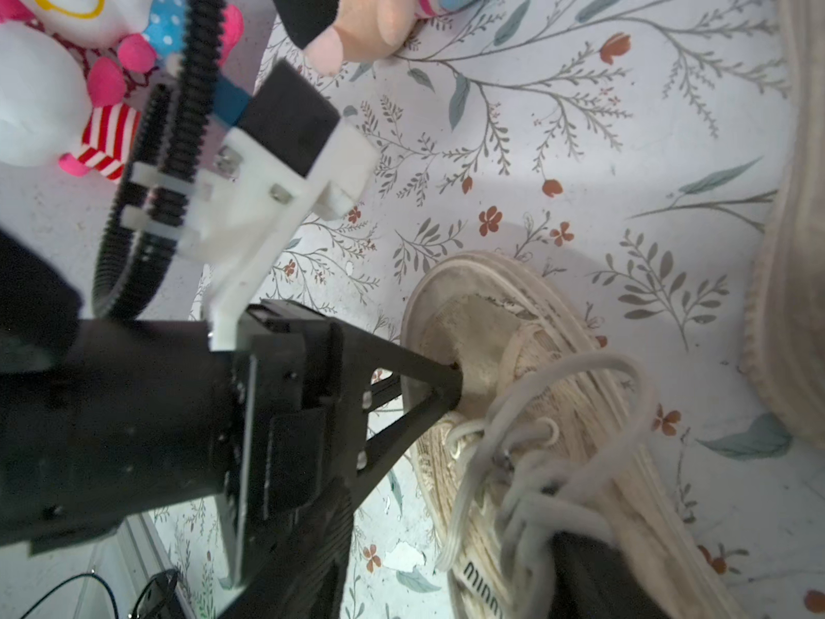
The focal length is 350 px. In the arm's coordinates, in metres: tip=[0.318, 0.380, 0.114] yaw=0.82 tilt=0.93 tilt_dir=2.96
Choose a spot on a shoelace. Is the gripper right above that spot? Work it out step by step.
Shoelace: at (537, 512)
Spot straight below the gripper: (556, 462)
Gap right in the picture ≈ 0.026 m (measured parallel to the ground, though from here the point appears left of the landing spot)
Gap up in the picture ≈ 0.001 m
Picture right, in the arm's axes = (cos(yaw), sin(yaw)) = (cos(0.82), sin(0.82)) = (0.682, 0.731)
Picture up, in the arm's axes = (-sin(yaw), cos(yaw)) = (-0.731, 0.682)
Move = gap right × picture right + gap up × picture up = 0.026 × (0.682, 0.731) + 0.001 × (-0.731, 0.682) = (0.017, 0.020) m
Target = tip + move = (0.318, 0.380) + (0.017, 0.020) = (0.335, 0.400) m
Distance to move = √(0.017² + 0.020²) = 0.026 m
Lined up (within 0.02 m)? 0.026 ≥ 0.02, so no
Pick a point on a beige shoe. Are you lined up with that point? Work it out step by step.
Beige shoe: at (485, 319)
Spot straight below the gripper: (556, 462)
Gap right in the picture ≈ -0.013 m
Gap up in the picture ≈ 0.059 m
Picture right, in the arm's axes = (cos(yaw), sin(yaw)) = (cos(0.82), sin(0.82)) = (0.682, 0.731)
Picture up, in the arm's axes = (-sin(yaw), cos(yaw)) = (-0.731, 0.682)
Move = gap right × picture right + gap up × picture up = -0.013 × (0.682, 0.731) + 0.059 × (-0.731, 0.682) = (-0.052, 0.031) m
Target = tip + move = (0.318, 0.380) + (-0.052, 0.031) = (0.266, 0.411) m
Distance to move = √((-0.052)² + 0.031²) = 0.061 m
Lined up (within 0.02 m)? 0.061 ≥ 0.02, so no
